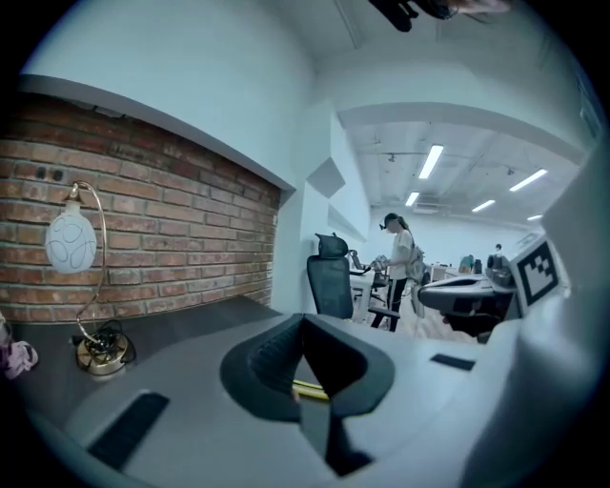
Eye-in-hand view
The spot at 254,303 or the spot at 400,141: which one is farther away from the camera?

The spot at 400,141

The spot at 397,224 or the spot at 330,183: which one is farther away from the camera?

The spot at 397,224

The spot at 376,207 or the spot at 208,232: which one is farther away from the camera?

The spot at 376,207

